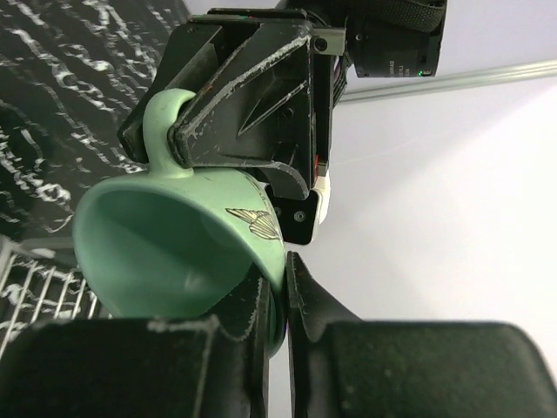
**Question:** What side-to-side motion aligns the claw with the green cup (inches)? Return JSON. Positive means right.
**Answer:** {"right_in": -1.9}

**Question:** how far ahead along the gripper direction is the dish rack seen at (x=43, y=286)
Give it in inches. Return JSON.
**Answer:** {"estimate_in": 4.6}

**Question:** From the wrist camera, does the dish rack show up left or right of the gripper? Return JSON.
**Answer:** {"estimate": "left"}

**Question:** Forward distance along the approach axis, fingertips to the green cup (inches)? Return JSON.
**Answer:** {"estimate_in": 0.4}

